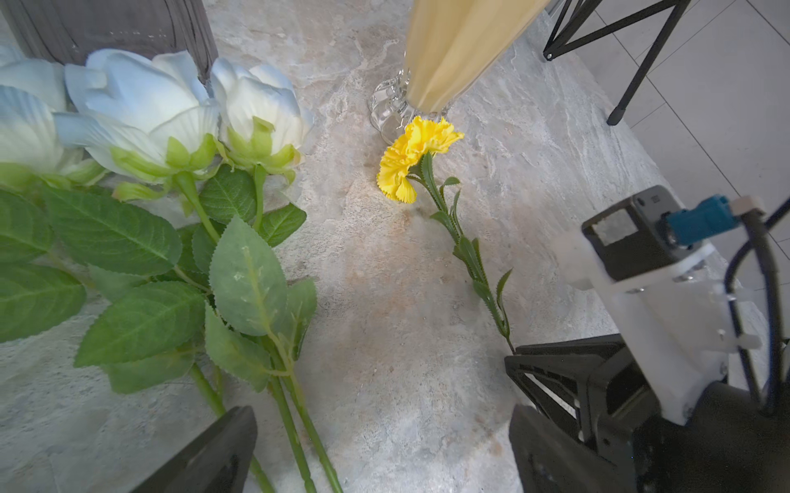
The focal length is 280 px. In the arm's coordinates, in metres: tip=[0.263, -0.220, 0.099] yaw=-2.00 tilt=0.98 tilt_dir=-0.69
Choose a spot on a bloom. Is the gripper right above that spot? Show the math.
Bloom: pixel (426, 136)
Going straight down, the gripper lands at: (335, 409)
Error right in the picture ≈ 0.048 m
Error up in the picture ≈ 0.178 m
Picture right, in the arm's axes = (cos(yaw), sin(yaw)) = (cos(-2.00), sin(-2.00)) = (-0.416, -0.909)
Picture up, in the arm's axes = (-sin(yaw), cos(yaw)) = (0.909, -0.416)
Move = error right · picture right + error up · picture up = 0.048 · (-0.416, -0.909) + 0.178 · (0.909, -0.416) = (0.142, -0.118) m
New position = tip + move = (0.263, -0.220) + (0.142, -0.118) = (0.405, -0.338) m
Distance to move = √(0.142² + (-0.118)²) = 0.185 m
Lined up (within 0.02 m)? 0.185 ≥ 0.02, so no
